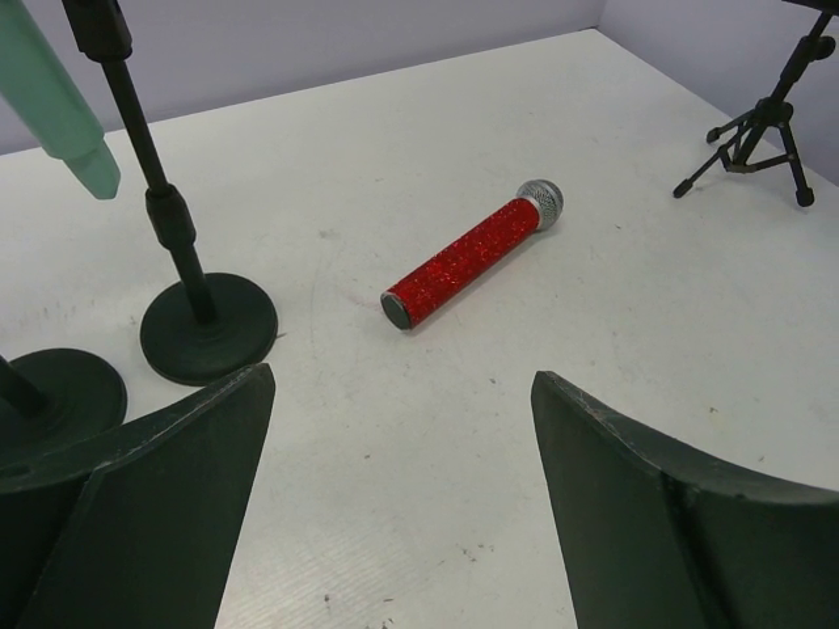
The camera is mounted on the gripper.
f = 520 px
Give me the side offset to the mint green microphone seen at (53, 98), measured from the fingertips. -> 17.8 cm left
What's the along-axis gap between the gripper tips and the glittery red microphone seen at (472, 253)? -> about 26.7 cm
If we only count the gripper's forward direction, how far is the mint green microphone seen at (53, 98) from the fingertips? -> about 16.1 cm
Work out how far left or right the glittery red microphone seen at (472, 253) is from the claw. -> 5.2 cm right
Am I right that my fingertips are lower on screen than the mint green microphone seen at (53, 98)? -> yes
